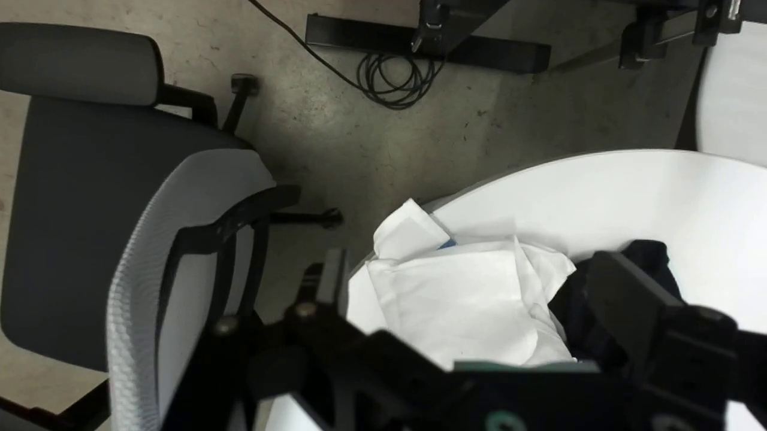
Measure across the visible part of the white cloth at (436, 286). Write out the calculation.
Actual size ≈ 22.5 cm
Edges: (366, 262), (556, 329)
Size in pixels = √((556 − 366)² + (329 − 262)²) = 201 px
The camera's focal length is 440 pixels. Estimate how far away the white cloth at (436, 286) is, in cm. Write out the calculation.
Distance = focal length × actual size / size in pixels = 440 × 22.5 / 201 = 49.3 cm
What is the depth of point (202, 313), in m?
0.668
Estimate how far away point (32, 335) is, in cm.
81.2
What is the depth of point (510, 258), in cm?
48.1
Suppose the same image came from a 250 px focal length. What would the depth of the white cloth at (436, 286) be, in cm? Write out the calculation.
Distance = focal length × actual size / size in pixels = 250 × 22.5 / 201 = 28.0 cm
